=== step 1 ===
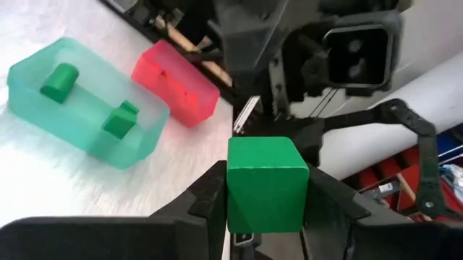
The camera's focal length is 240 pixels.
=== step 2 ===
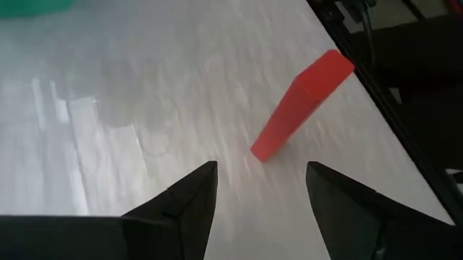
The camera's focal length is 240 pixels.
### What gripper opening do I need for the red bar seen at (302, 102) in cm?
1.4 cm

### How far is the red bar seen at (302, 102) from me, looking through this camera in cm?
9.9 cm

